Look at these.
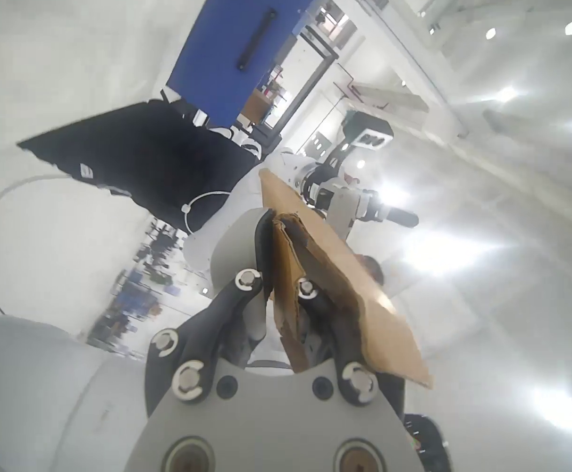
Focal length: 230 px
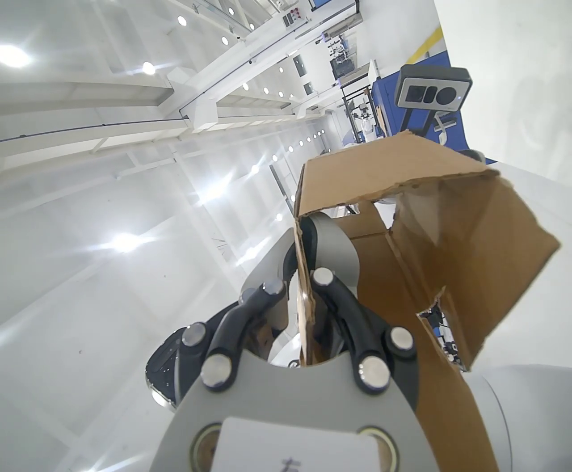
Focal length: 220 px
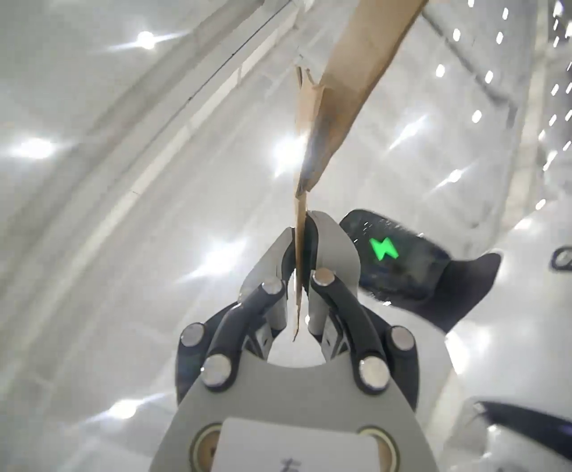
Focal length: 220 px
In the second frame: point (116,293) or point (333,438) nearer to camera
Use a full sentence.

Weighing point (116,293) against point (333,438) for camera distance, the nearer is point (333,438).

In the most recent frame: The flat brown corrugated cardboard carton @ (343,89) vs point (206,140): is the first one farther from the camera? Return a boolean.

false

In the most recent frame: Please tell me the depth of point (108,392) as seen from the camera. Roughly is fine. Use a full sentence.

As far as I can tell, point (108,392) is 335 cm from the camera.

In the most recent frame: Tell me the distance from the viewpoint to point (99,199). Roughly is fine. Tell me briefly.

Point (99,199) has a depth from the camera of 320 cm.

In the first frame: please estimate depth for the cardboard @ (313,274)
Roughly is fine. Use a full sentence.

The distance between the camera and the cardboard @ (313,274) comes out to 10 cm.

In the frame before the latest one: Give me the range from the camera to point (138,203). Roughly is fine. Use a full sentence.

The distance between the camera and point (138,203) comes out to 359 cm.

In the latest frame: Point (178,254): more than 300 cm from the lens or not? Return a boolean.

true

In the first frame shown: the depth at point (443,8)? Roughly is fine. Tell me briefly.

Point (443,8) has a depth from the camera of 437 cm.

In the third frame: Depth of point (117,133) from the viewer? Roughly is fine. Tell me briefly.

Along the camera's viewing axis, point (117,133) is 315 cm out.

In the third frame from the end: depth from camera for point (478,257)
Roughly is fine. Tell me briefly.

The distance from the camera to point (478,257) is 427 cm.

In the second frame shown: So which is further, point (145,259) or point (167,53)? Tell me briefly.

For point (145,259) versus point (167,53), the deeper object is point (167,53).

